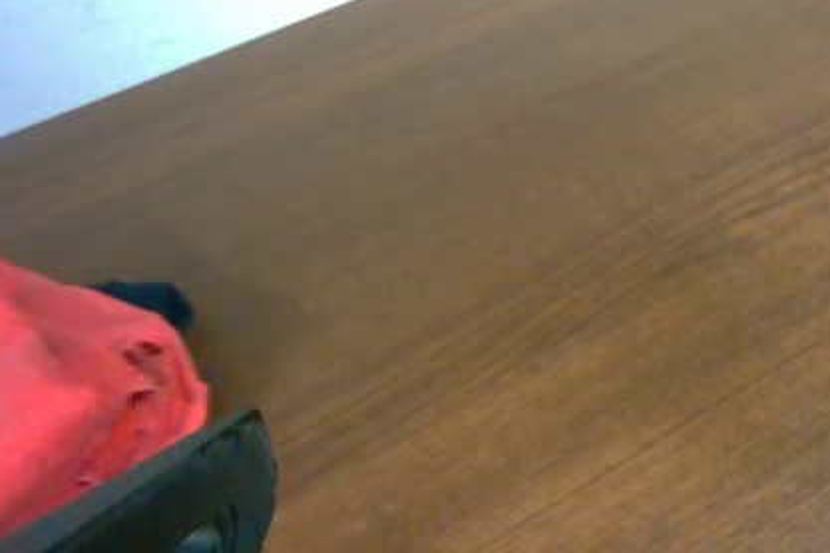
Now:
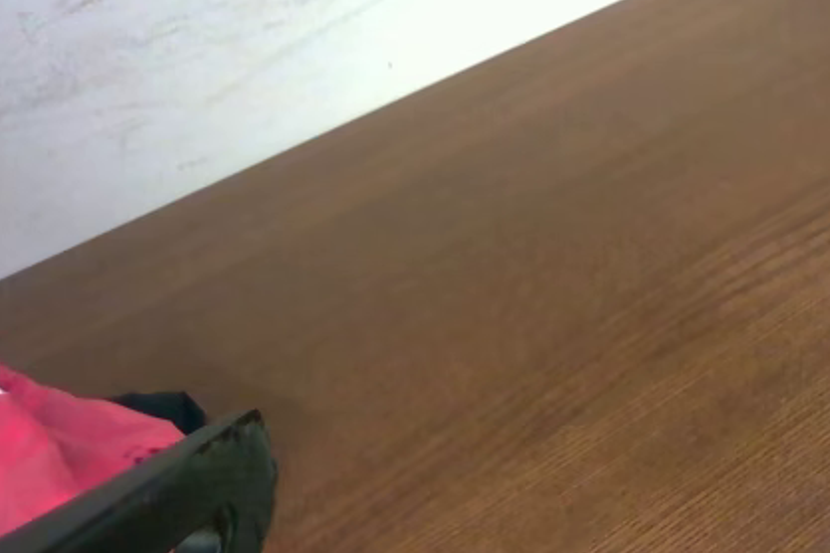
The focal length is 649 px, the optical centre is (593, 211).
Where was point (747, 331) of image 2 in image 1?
[757, 256]
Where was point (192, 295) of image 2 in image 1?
[173, 181]
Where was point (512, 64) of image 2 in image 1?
out of view
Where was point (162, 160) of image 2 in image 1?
[135, 33]
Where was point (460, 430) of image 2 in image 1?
[459, 338]
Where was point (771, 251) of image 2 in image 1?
[785, 175]
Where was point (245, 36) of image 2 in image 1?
out of view
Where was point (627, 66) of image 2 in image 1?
out of view
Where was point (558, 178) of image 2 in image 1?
[563, 82]
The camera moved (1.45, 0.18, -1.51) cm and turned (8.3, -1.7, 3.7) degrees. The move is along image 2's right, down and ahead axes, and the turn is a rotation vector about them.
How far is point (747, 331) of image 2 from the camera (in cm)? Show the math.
Match in image 1: (757, 256)
Lens distortion: small
Corrected for the turn = (757, 256) rotated by (-8.3, 1.7, -3.7) degrees = (787, 341)
Shift in x = 787 - 747 = 40 px
Pixels from centre = 787 - 593 = 194 px
Depth = (focal length * move right - pixels from centre * move ahead) / shift = (649 * 1.45 - 194 * (-1.51)) / 40 = (941.05 - (-292.94)) / 40 = 1233.99 / 40 = 30.8 cm
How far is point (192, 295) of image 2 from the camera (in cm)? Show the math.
Match in image 1: (173, 181)
Lens distortion: small
Corrected for the turn = (173, 181) rotated by (-8.3, 1.7, -3.7) degrees = (199, 301)
Shift in x = 199 - 192 = 7 px, too small to triangulate
Estimated depth ≈ 44.1 cm
